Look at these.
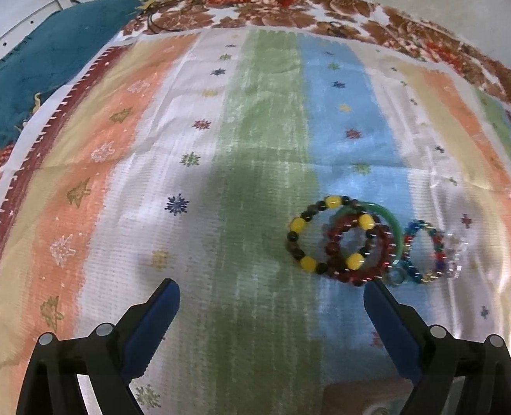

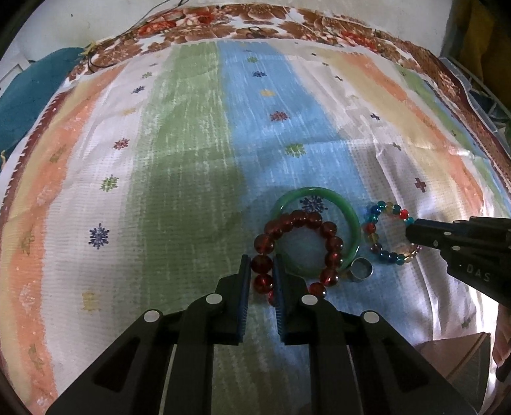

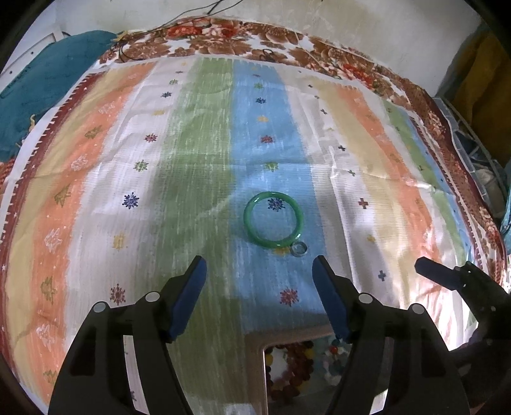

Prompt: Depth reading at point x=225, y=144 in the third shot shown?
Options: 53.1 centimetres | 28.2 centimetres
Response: 28.2 centimetres

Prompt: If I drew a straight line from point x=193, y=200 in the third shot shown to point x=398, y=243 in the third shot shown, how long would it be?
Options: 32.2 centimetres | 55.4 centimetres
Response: 32.2 centimetres

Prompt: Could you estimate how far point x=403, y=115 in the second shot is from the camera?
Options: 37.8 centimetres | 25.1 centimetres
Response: 25.1 centimetres

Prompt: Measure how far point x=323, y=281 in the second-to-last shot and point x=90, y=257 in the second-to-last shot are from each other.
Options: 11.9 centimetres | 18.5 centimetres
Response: 18.5 centimetres

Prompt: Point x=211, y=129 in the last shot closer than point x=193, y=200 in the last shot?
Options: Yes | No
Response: No

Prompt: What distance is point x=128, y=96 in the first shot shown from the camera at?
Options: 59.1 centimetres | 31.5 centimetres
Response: 31.5 centimetres

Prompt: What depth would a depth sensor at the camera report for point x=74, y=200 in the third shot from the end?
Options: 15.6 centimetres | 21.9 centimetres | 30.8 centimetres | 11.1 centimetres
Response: 21.9 centimetres

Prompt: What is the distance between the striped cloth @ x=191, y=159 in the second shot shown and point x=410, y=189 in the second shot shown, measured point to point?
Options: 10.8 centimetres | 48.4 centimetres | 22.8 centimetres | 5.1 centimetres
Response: 22.8 centimetres

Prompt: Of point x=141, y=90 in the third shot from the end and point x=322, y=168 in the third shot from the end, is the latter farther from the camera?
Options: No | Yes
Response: No

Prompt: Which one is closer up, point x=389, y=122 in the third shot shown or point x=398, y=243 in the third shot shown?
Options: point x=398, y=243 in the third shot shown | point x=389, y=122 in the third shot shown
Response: point x=398, y=243 in the third shot shown

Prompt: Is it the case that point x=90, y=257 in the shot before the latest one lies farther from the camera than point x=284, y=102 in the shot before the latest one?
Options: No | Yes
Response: No

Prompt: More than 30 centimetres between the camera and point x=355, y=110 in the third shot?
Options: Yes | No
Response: Yes

